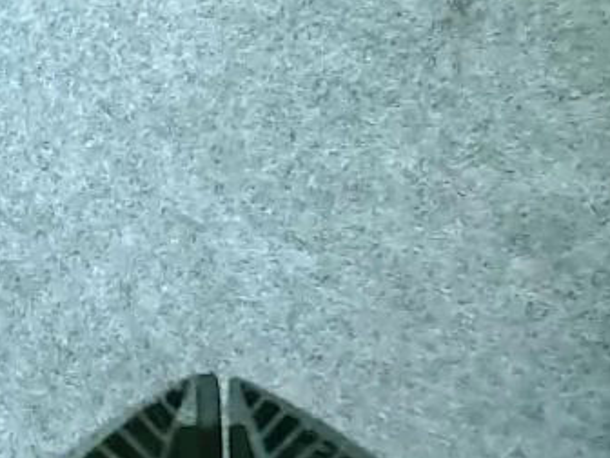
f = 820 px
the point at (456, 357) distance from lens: 24 cm
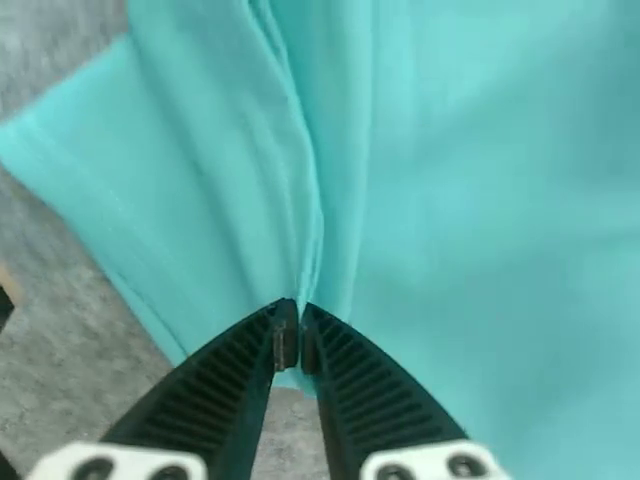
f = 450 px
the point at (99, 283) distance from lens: 16 cm
